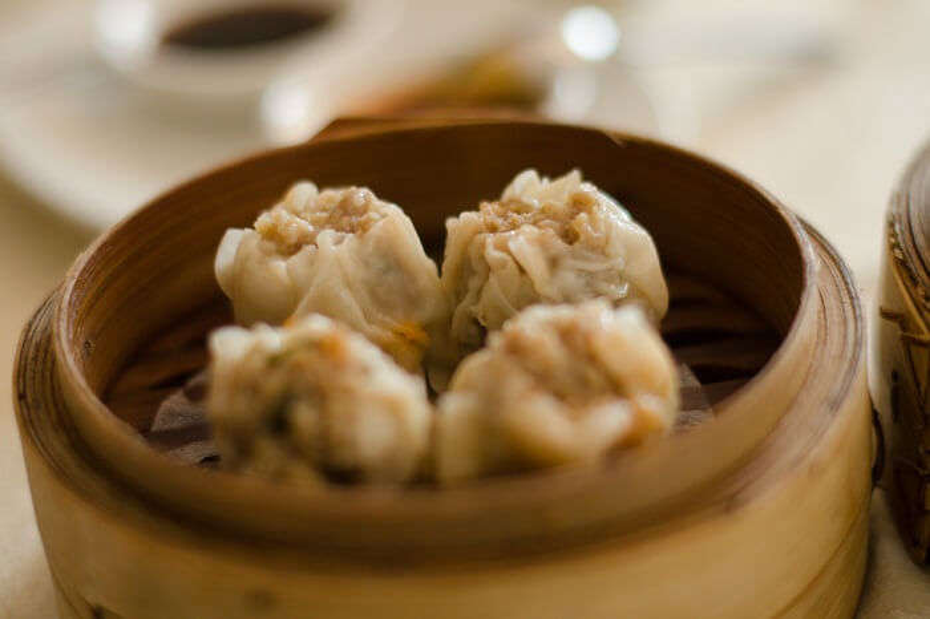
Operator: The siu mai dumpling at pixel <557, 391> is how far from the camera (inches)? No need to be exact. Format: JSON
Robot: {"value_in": 13}
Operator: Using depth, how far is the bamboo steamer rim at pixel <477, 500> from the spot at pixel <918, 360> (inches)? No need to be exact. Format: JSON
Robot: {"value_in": 5}
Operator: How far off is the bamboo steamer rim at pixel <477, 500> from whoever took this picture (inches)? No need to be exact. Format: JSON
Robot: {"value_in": 12}
